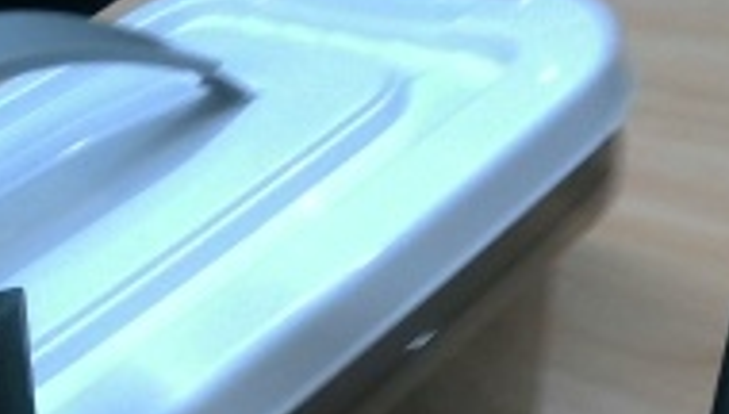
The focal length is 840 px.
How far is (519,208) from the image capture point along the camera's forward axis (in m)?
0.179

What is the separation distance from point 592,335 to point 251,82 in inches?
6.25

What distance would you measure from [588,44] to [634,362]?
0.138 metres

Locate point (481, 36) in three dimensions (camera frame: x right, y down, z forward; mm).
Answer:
(28, -41, 213)

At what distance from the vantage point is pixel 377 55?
222 millimetres

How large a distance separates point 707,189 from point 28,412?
0.319 meters

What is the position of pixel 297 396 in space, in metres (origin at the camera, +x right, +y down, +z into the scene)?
(-0.012, 0.034, 0.147)

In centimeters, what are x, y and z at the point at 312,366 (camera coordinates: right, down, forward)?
(-0.9, 2.9, 14.8)

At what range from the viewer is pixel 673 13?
46.2 cm

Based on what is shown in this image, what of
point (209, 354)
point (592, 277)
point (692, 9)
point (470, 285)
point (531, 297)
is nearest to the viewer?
point (209, 354)

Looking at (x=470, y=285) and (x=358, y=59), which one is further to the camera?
(x=358, y=59)

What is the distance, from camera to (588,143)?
190 mm

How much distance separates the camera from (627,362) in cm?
29.3

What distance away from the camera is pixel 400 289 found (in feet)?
0.522

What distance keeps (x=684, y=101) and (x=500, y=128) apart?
25.3 centimetres

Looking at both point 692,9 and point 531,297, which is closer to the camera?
point 531,297

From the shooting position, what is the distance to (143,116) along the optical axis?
0.737 feet

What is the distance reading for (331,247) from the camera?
0.520 ft

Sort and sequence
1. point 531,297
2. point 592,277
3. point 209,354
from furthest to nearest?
point 592,277 > point 531,297 > point 209,354

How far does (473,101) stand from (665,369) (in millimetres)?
147

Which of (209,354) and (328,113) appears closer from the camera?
(209,354)

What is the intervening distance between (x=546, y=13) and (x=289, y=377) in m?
0.116

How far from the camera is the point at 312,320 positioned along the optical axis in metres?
0.147
